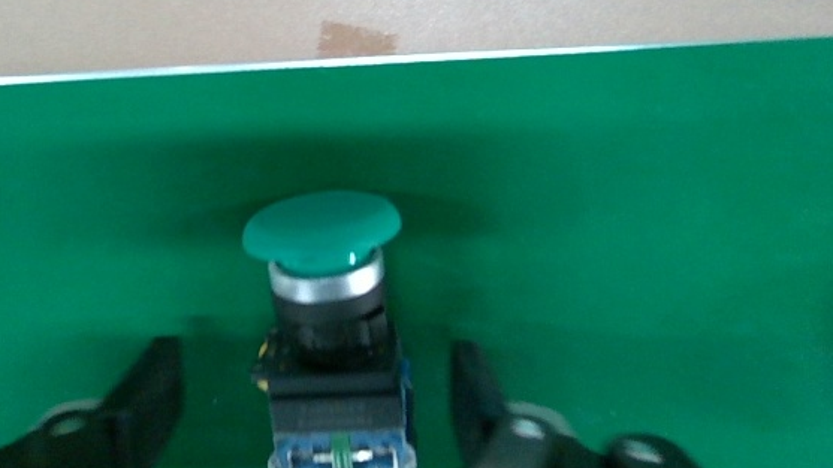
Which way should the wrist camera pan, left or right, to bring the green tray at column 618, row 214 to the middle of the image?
right
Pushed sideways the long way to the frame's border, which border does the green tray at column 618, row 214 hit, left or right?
left
